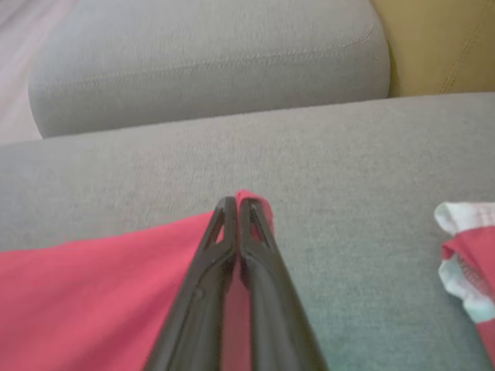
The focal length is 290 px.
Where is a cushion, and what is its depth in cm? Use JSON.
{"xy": [211, 30], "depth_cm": 39.4}
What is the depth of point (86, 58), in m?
0.414
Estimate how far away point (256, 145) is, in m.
0.233
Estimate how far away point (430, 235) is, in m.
0.162
